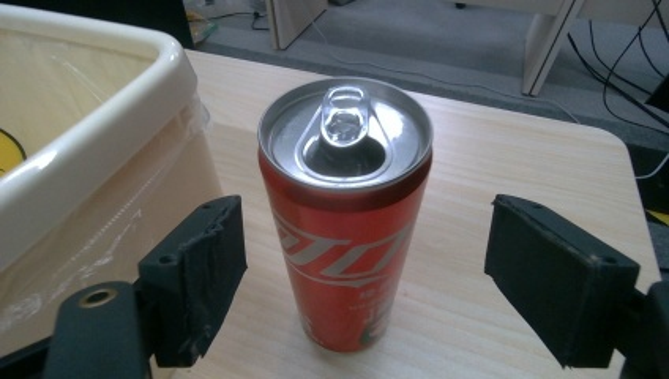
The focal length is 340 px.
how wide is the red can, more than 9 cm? No.
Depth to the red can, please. Approximately 9.8 cm.
